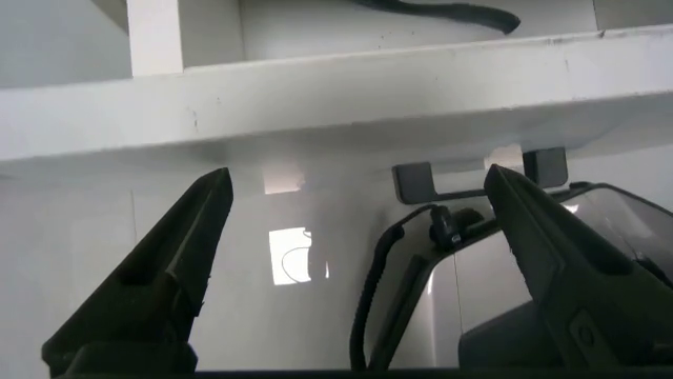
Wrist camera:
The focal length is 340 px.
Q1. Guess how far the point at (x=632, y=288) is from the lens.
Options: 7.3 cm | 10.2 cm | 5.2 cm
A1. 7.3 cm

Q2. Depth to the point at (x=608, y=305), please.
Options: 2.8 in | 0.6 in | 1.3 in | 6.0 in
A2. 2.8 in

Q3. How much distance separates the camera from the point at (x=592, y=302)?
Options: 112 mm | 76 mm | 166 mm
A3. 76 mm

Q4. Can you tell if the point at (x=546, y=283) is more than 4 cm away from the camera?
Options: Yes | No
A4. Yes

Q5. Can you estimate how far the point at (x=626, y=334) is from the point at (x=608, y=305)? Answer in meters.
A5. 0.006 m.

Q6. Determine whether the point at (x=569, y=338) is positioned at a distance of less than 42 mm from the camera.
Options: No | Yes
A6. No

